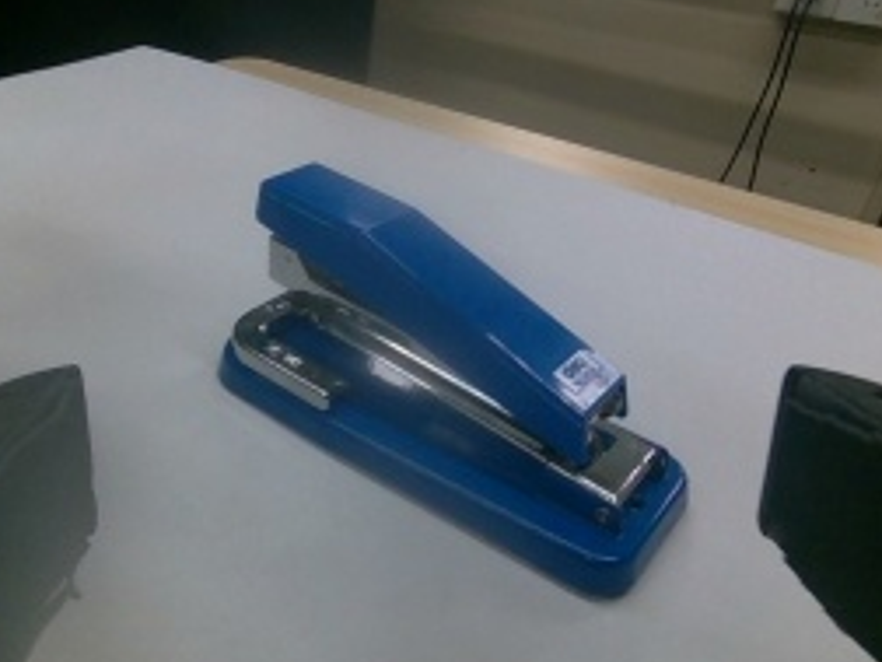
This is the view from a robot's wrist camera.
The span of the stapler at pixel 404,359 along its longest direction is 129 mm.
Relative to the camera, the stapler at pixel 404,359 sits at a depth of 204 mm.
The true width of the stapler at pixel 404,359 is 58 mm.
